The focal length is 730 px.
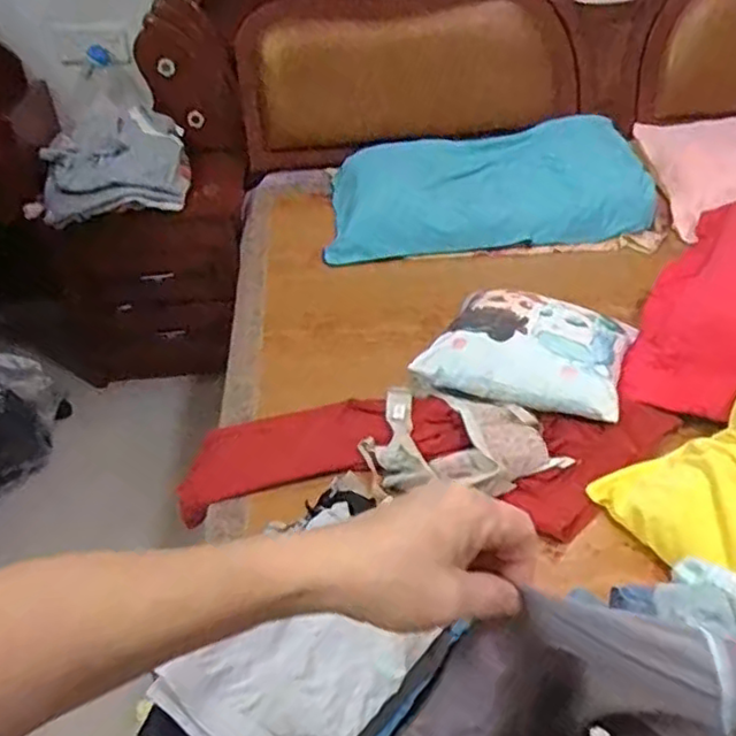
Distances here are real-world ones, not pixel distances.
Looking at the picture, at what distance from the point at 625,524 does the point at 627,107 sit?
124.5 cm

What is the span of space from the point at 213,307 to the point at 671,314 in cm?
111.6

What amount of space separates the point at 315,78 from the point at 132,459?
106.0 centimetres

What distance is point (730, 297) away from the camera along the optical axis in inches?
43.54

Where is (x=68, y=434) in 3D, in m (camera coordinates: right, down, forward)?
(-0.698, 0.154, 1.706)

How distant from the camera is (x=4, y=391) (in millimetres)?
1591

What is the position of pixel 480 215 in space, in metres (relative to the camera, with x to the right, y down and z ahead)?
(0.240, -0.326, 1.566)

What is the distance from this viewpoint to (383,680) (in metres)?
0.666

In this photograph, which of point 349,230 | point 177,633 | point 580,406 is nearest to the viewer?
point 177,633

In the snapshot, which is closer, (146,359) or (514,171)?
(514,171)

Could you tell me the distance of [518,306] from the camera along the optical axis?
116.2cm

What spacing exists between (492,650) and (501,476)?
1.912 feet

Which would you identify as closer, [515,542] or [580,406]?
[515,542]

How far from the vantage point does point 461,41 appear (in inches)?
78.93

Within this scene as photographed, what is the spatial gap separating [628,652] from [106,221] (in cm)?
156.1

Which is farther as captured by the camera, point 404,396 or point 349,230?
point 349,230

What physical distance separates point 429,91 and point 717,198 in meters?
0.855

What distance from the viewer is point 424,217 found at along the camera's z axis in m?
1.563

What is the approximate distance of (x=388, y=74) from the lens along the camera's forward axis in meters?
1.957

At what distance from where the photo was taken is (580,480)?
0.978m

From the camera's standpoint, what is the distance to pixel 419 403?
110.8 cm

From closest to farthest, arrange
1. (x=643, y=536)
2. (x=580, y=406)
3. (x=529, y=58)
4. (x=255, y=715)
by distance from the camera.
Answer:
(x=255, y=715)
(x=643, y=536)
(x=580, y=406)
(x=529, y=58)

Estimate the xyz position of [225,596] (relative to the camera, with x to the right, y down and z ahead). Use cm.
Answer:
(-6.6, 10.6, 33.9)
